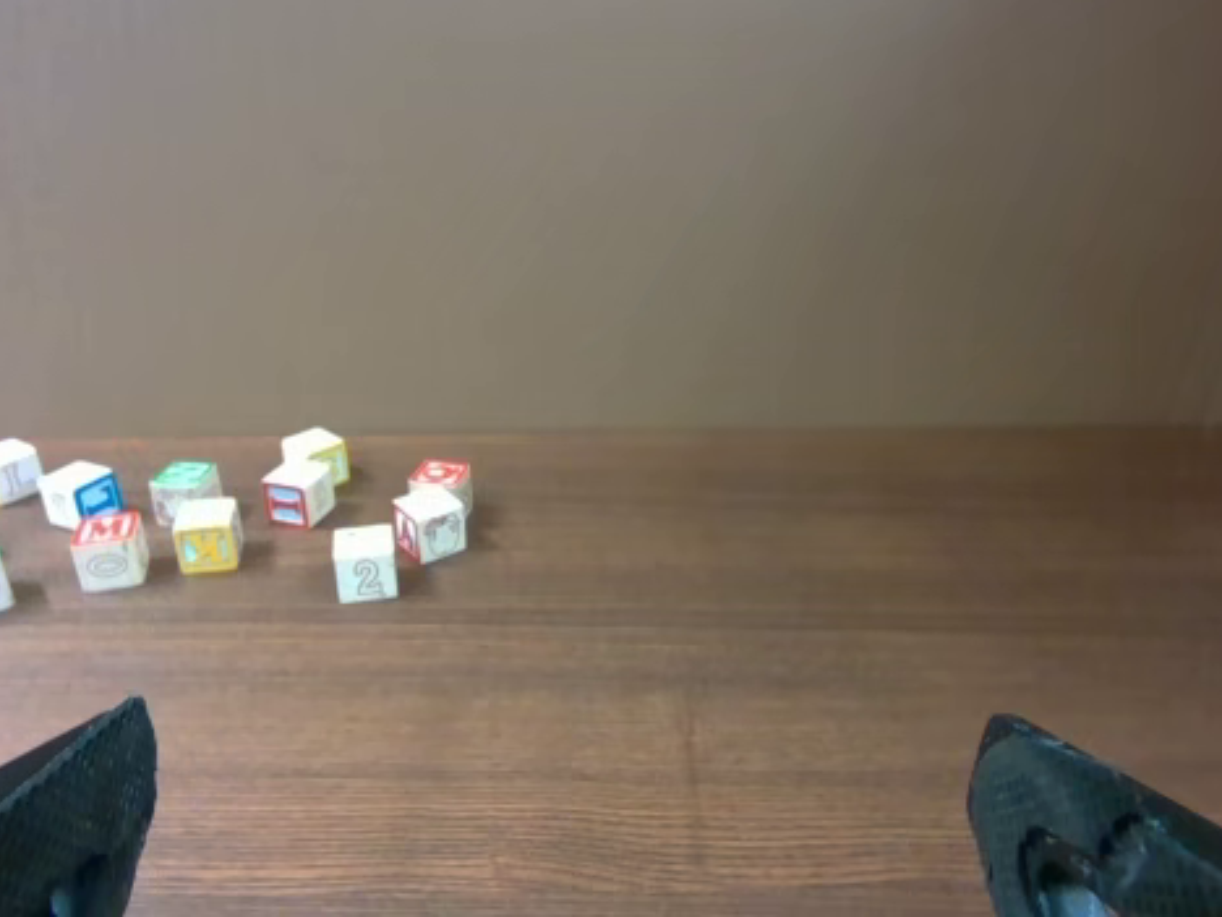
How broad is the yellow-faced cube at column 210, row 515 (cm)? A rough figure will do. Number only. 4
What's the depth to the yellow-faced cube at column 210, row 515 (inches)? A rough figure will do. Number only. 18
